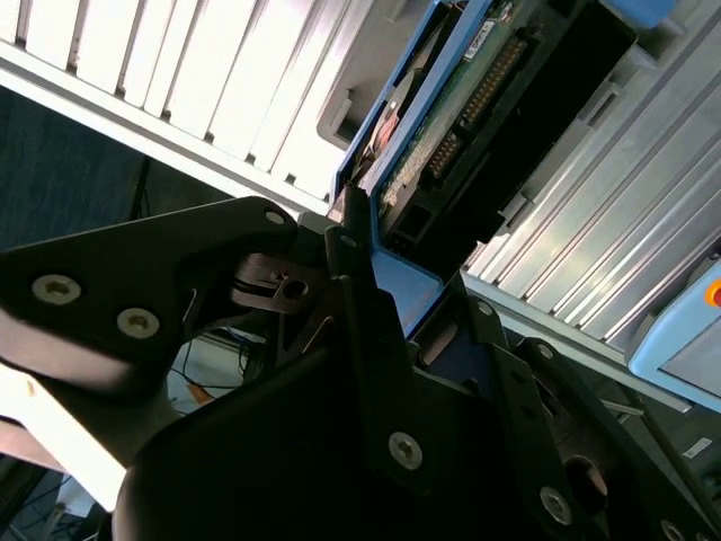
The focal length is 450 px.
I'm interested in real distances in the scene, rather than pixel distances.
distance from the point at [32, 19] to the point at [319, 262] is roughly 15 inches
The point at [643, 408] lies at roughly 58 inches from the camera.
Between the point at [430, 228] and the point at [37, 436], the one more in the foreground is the point at [37, 436].
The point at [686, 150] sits 16 inches from the camera.
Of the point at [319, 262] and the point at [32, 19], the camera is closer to the point at [319, 262].
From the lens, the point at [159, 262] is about 3 inches away.
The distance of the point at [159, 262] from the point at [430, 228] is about 3 inches.
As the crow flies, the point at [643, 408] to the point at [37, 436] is 70 inches.
